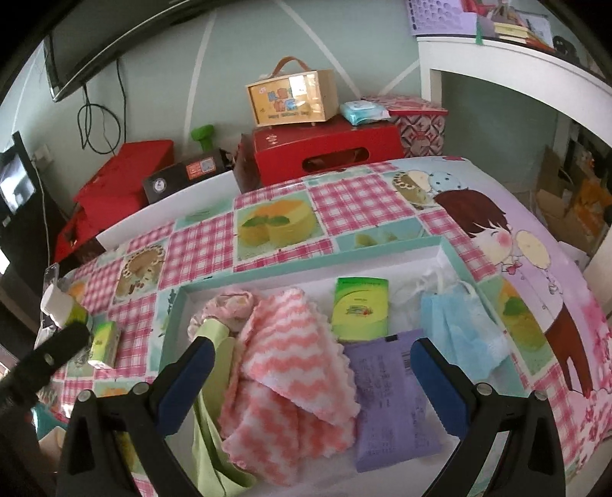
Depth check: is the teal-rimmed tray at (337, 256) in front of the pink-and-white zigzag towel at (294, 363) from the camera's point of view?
no
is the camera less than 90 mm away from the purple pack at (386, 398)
no
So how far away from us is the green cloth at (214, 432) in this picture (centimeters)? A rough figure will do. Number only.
12
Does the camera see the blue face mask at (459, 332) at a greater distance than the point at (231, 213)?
no
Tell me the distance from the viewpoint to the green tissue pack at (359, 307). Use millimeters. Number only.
184
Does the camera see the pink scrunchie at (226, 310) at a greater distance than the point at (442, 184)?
no
